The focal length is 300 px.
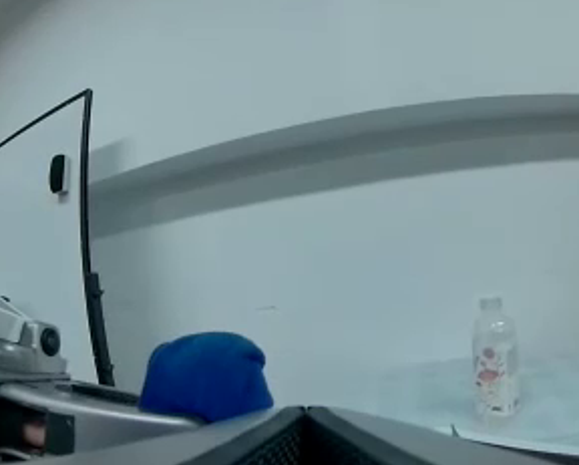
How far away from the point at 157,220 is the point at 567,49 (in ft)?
4.779

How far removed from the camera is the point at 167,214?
1023mm

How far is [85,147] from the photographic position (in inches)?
30.29

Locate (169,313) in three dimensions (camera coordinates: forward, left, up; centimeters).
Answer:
(99.4, 41.5, -27.3)

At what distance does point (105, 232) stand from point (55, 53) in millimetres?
883

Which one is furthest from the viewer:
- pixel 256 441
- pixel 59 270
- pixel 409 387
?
pixel 59 270

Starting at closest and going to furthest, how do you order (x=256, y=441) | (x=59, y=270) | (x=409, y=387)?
(x=256, y=441)
(x=409, y=387)
(x=59, y=270)

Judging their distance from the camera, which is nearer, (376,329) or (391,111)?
(391,111)

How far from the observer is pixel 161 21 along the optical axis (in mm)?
952

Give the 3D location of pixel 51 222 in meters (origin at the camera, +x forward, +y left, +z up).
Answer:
(0.769, 0.693, 0.037)

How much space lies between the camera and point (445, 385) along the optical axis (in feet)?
2.047

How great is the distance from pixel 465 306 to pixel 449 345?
12.3 cm

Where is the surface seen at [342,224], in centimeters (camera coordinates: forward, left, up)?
(88.7, -15.7, 2.4)

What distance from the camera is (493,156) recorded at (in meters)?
0.801

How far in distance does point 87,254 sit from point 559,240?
1357 mm

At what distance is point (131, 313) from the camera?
1031mm

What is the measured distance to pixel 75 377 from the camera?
2.311ft

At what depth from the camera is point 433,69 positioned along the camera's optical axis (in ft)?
2.376

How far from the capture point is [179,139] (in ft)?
2.846

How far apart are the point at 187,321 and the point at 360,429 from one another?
99.5 cm

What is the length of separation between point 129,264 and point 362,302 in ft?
2.718

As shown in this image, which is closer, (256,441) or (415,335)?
(256,441)
